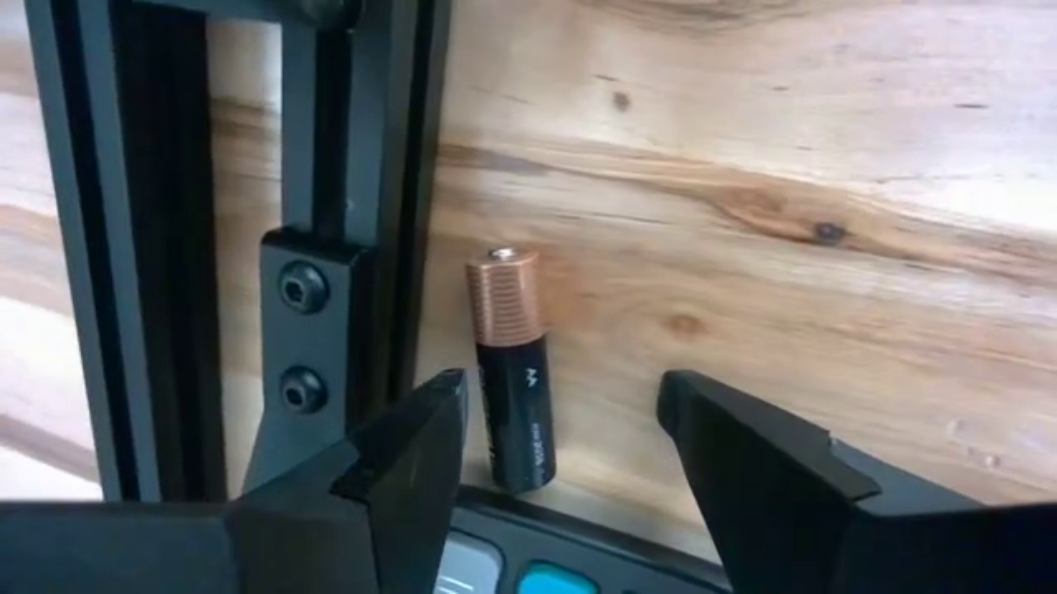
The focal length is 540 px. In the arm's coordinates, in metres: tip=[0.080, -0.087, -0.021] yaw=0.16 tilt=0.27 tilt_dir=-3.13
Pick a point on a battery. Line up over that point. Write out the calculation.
Battery: at (511, 363)
Going straight down, the gripper lands at: (581, 394)
Gap right in the picture: about -0.012 m
Gap up in the picture: about 0.009 m
Picture right, in the arm's axes = (cos(yaw), sin(yaw)) = (cos(0.16), sin(0.16)) = (0.987, 0.159)
Picture up, in the arm's axes = (-sin(yaw), cos(yaw)) = (-0.159, 0.987)
Move = gap right * picture right + gap up * picture up = -0.012 * (0.987, 0.159) + 0.009 * (-0.159, 0.987) = (-0.013, 0.007) m
Goal = tip + move = (0.080, -0.087) + (-0.013, 0.007) = (0.067, -0.080) m
Distance to move = sqrt((-0.013)^2 + 0.007^2) = 0.015 m
Lined up before the move (within 0.02 m)? 0.015 < 0.02, so yes
